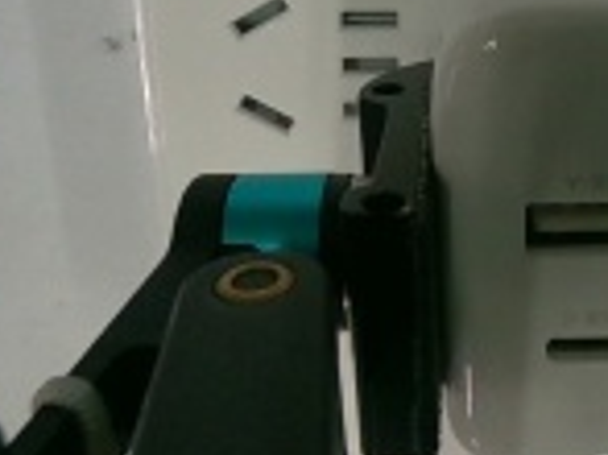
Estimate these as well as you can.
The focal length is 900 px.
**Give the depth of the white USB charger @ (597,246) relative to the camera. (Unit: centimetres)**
8.5 centimeters.

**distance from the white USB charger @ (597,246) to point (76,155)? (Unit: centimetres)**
10.3 centimeters.

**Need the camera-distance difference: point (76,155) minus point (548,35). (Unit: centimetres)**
8.7 centimeters.

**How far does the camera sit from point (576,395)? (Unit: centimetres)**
9.3 centimeters.

